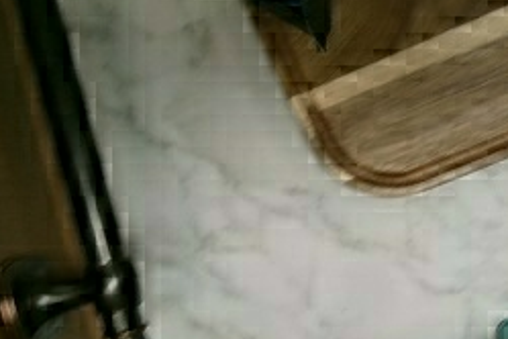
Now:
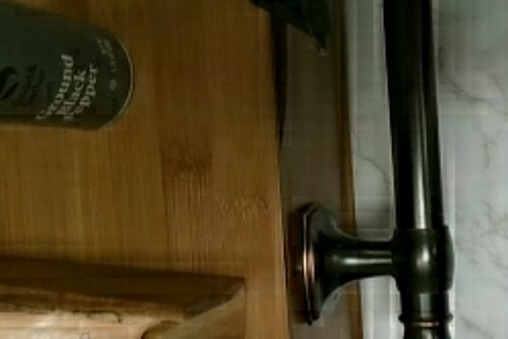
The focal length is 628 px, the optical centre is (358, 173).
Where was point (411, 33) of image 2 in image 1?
[68, 113]
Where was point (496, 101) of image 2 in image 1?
[183, 145]
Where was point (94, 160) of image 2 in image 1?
out of view
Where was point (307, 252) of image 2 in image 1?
[6, 301]
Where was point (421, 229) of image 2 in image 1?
[105, 264]
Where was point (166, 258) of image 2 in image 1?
out of view
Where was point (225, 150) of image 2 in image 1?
out of view
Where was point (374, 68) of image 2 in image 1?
hidden
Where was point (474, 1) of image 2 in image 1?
[152, 65]
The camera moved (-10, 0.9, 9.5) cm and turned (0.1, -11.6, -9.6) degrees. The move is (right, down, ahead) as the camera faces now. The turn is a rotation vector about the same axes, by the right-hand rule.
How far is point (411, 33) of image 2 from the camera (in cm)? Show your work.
Match in image 1: (68, 113)
Lens distortion: small
Corrected for the turn = (68, 113) rotated by (-0.1, 11.6, 9.6) degrees = (223, 84)
Parallax in x = 223 - 411 = -188 px
Pixels from centre = 223 - 358 = -135 px
Depth = (focal length * move right - pixels from centre * move ahead) / parallax = (628 * (-10) - (-135) * 9.5) / (-188) = (-6280 - (-1282.5)) / (-188) = -4997.5 / (-188) = 26.6 cm
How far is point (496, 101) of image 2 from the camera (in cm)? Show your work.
Match in image 1: (183, 145)
Lens distortion: small
Corrected for the turn = (183, 145) rotated by (-0.1, 11.6, 9.6) degrees = (321, 130)
Parallax in x = 321 - 496 = -175 px
Pixels from centre = 321 - 358 = -37 px
Depth = (focal length * move right - pixels from centre * move ahead) / parallax = (628 * (-10) - (-37) * 9.5) / (-175) = (-6280 - (-351.5)) / (-175) = -5928.5 / (-175) = 33.9 cm
